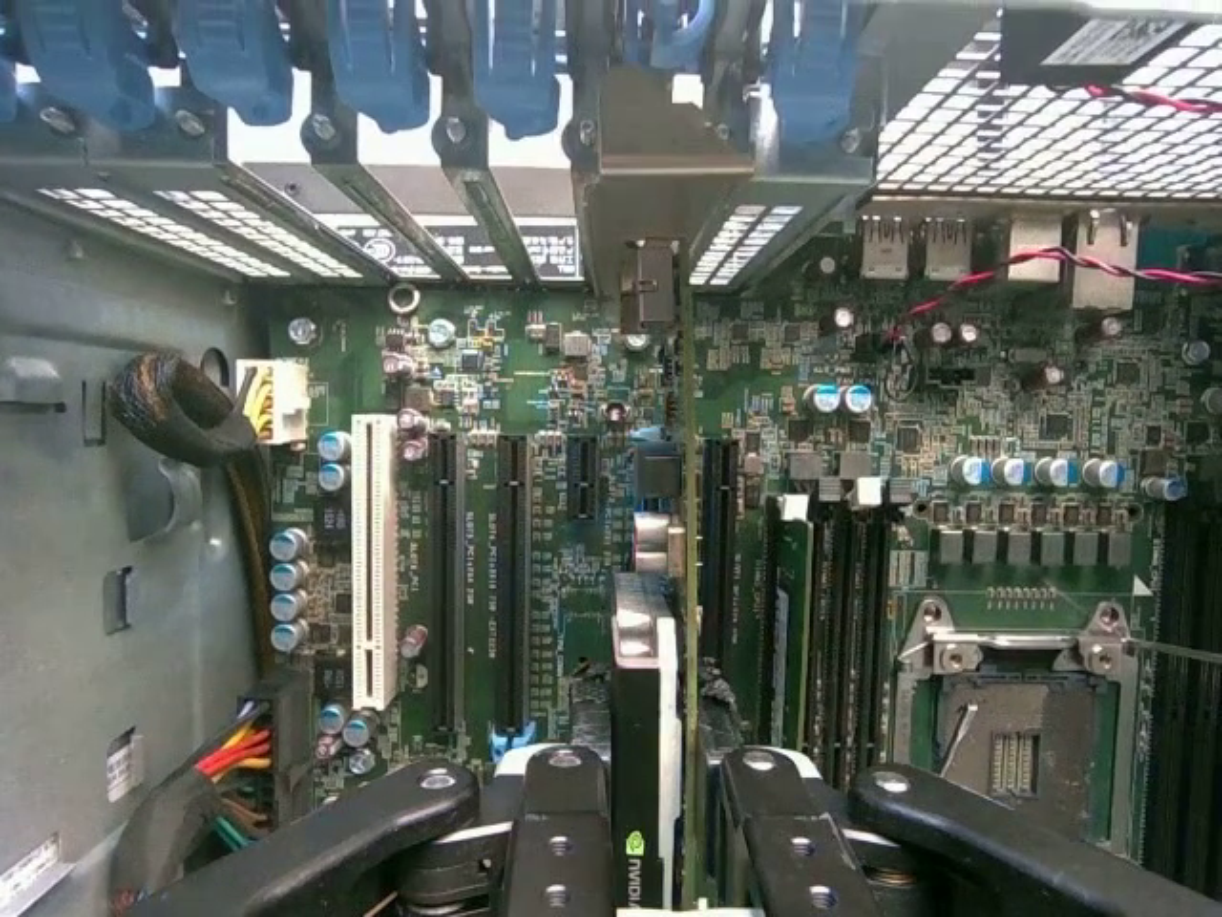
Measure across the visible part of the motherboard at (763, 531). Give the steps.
Physical size ≈ 27.4 cm
Edge pixels: (276, 498), (1161, 558)
Size in pixels = √((1161 - 276)² + (558 - 498)²) = 887 px
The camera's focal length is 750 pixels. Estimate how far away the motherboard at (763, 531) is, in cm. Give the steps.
Distance from the camera = focal length × physical size / size in pixels = 750 × 27.4 / 887 = 23.2 cm
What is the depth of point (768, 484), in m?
0.23
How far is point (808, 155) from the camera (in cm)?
11.6
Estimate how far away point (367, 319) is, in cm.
22.5
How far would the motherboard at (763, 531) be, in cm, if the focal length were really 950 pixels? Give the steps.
Distance from the camera = focal length × physical size / size in pixels = 950 × 27.4 / 887 = 29.3 cm
